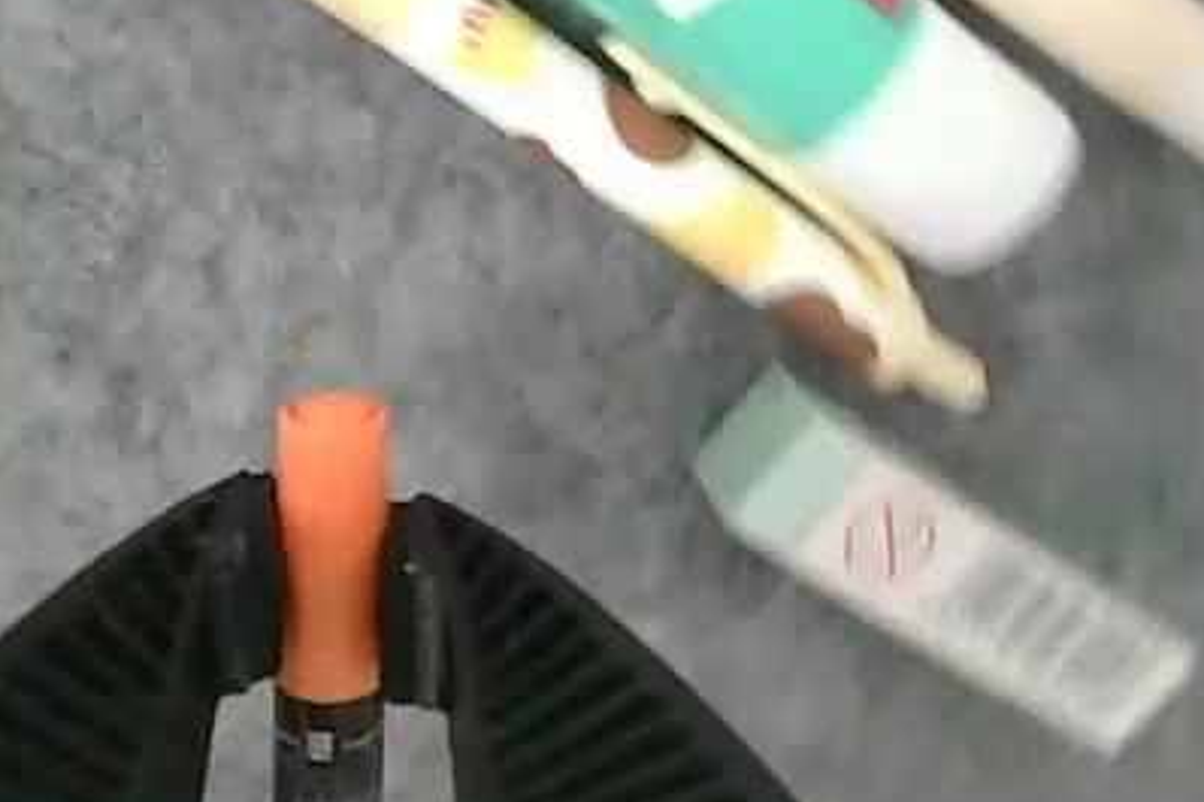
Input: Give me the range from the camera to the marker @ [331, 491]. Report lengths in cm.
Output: 11.7
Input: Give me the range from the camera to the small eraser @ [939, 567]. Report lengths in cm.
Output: 15.2
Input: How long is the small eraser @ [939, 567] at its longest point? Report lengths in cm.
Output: 6.1
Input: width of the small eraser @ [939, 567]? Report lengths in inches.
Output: 0.7
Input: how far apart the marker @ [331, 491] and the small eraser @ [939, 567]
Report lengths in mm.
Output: 75
